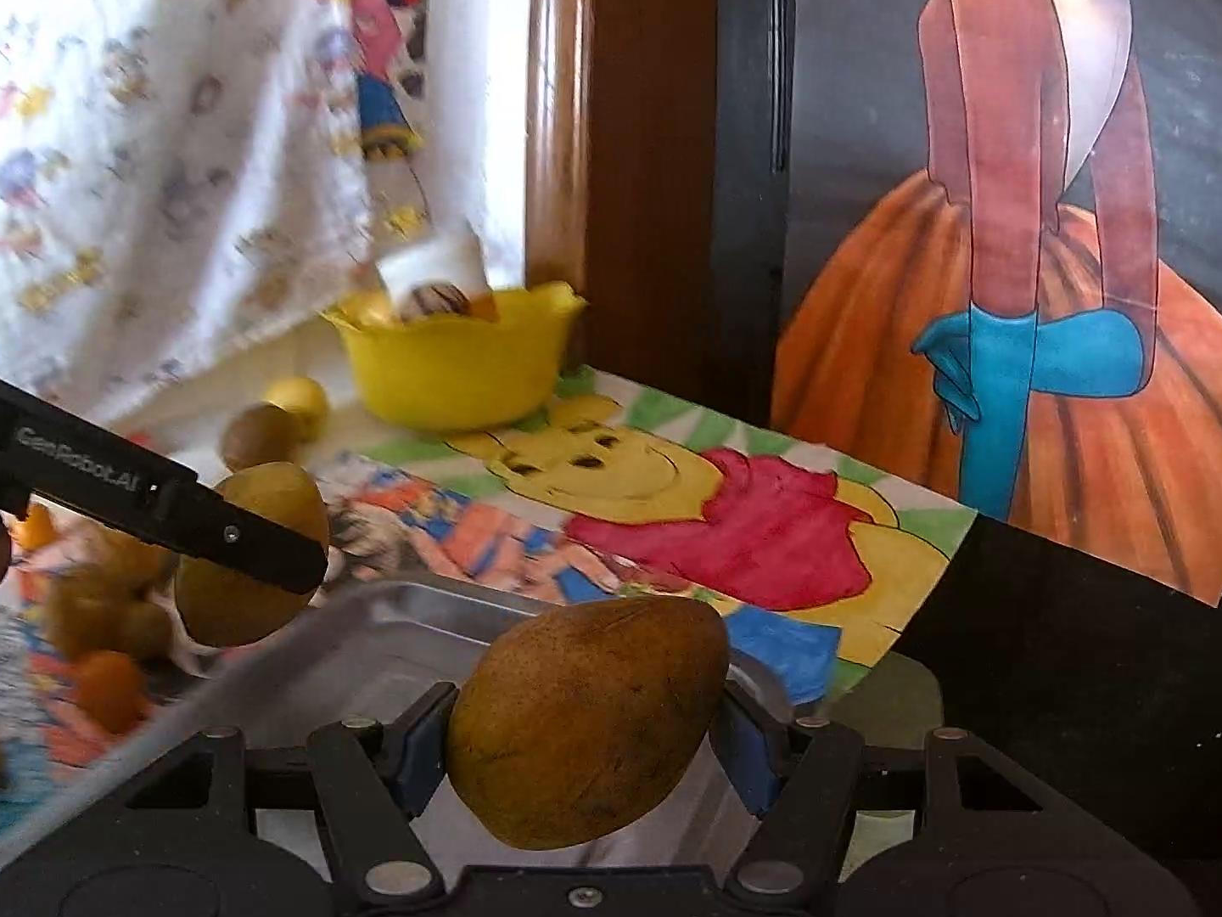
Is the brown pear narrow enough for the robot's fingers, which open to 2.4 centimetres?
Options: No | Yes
No
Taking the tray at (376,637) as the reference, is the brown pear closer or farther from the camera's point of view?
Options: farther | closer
closer
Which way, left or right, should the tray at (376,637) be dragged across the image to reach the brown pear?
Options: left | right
right
